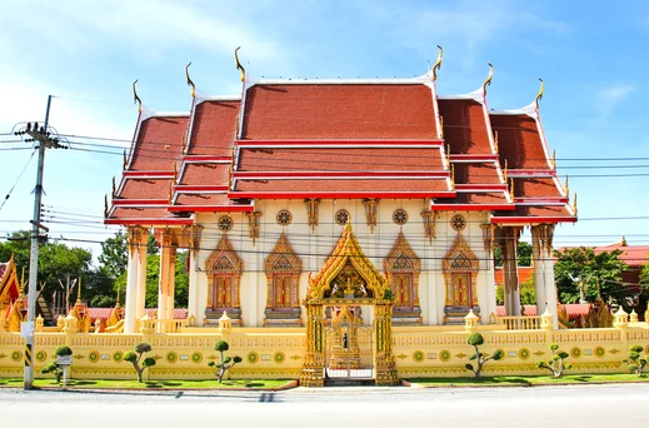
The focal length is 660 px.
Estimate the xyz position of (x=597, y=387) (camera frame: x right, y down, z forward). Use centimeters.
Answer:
(736, 467, 1783)

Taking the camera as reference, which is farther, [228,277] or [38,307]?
[38,307]

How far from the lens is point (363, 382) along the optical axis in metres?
18.8

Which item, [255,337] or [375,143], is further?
[375,143]

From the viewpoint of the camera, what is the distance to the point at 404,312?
25189mm

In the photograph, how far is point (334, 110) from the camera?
1142 inches

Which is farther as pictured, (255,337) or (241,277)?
(241,277)

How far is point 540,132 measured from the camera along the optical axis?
94.2 feet

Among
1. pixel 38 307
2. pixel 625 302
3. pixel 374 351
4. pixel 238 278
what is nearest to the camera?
pixel 374 351

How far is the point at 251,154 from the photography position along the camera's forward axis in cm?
2697

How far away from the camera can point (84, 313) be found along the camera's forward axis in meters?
31.6

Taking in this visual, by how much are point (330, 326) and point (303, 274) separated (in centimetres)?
264

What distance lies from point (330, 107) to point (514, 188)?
28.3 feet

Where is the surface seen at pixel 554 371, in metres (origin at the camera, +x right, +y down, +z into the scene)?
(6.78, 4.63, 19.50)

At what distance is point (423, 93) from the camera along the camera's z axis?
1163 inches

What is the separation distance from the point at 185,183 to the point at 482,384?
14.1 meters

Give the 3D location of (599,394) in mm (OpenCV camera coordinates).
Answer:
(6797, 4463, 16325)

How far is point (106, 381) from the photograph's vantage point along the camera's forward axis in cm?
1914

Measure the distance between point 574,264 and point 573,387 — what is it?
29682 mm

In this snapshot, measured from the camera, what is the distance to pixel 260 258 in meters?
25.5

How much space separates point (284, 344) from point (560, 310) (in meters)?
14.1

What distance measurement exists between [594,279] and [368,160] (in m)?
24.8

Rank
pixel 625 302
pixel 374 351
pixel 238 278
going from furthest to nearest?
1. pixel 625 302
2. pixel 238 278
3. pixel 374 351
